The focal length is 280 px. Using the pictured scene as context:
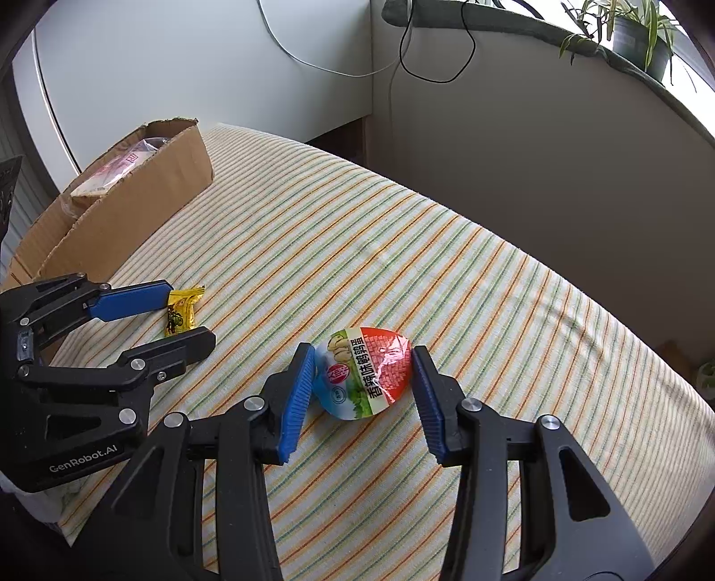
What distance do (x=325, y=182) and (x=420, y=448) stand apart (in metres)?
0.189

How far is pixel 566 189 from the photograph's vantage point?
0.376 m

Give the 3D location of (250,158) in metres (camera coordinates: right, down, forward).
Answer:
(-0.108, -0.123, 0.240)

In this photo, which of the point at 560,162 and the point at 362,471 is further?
the point at 560,162

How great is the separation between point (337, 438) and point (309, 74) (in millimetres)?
556

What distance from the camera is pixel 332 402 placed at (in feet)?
0.335

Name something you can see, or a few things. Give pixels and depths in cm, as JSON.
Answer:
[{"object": "candy", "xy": [180, 309], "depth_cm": 13.5}]

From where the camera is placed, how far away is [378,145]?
641 millimetres

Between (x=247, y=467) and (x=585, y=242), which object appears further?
(x=585, y=242)

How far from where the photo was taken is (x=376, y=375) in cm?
10.1

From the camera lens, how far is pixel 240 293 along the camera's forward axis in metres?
0.149

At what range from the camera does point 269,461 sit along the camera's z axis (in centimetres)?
6.1

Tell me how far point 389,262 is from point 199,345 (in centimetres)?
11.2

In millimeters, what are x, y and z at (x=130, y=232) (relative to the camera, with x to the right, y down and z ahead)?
(-182, -40, 161)

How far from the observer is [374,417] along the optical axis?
110 mm

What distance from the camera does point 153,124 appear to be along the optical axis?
21.9 centimetres

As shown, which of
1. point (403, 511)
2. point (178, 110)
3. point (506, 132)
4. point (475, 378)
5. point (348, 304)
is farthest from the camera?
point (506, 132)

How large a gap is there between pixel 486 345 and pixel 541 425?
0.220 ft
